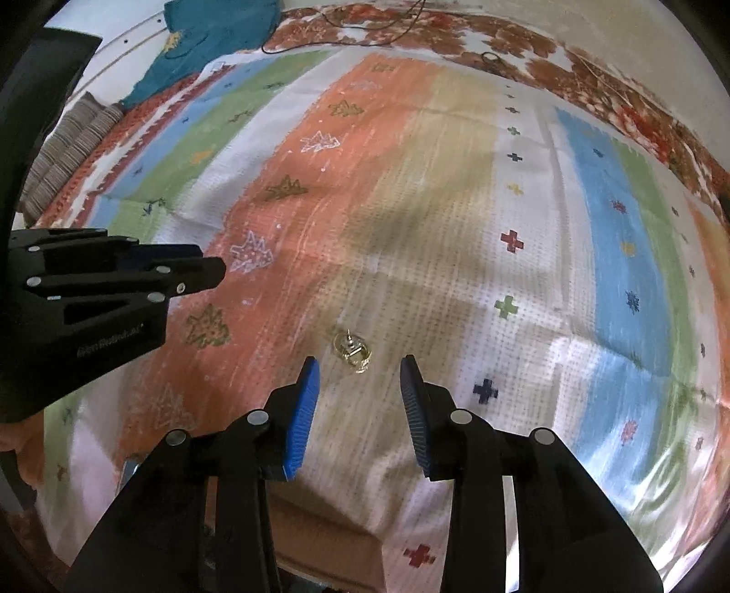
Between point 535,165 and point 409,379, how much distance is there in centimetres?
26.4

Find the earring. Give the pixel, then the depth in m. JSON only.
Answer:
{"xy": [352, 351], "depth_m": 0.173}

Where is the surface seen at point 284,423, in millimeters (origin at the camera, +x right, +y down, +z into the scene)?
(-24, 38, 78)

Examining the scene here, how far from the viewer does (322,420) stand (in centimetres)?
15.7

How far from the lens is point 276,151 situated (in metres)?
0.248

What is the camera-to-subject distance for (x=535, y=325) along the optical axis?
165 mm

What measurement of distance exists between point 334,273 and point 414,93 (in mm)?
273

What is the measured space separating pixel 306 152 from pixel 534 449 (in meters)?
0.282

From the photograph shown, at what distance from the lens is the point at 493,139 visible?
244mm

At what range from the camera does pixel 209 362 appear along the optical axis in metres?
0.172

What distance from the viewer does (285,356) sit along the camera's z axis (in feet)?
0.573

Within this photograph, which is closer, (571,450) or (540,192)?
(571,450)

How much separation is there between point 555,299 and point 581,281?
0.124 ft

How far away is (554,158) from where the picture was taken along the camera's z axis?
234 mm

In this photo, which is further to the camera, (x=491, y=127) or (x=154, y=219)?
(x=491, y=127)

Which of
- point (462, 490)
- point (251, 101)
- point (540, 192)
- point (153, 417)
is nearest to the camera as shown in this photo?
point (462, 490)

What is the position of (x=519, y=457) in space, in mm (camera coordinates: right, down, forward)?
(46, 47, 64)

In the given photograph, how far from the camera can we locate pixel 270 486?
0.141 m
